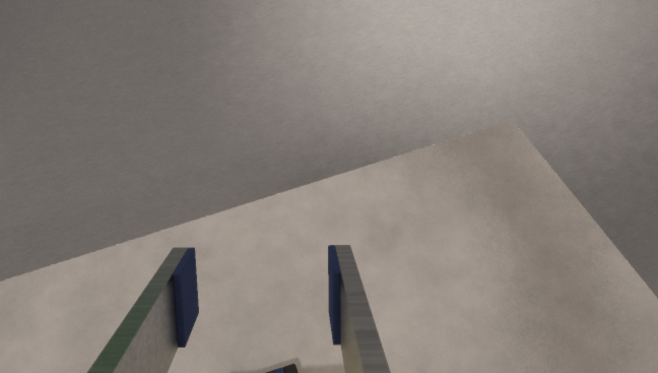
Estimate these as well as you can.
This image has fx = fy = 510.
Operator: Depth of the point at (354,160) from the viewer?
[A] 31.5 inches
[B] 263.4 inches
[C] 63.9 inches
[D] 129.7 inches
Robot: [C]
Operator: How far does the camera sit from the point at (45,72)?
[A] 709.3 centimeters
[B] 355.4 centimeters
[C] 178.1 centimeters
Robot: [C]
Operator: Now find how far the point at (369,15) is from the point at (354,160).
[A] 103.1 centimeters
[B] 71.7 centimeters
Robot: [B]
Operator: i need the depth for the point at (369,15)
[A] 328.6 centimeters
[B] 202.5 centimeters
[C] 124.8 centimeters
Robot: [B]
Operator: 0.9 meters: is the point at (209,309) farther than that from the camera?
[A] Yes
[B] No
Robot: [B]
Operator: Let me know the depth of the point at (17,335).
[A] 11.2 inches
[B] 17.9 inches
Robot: [B]
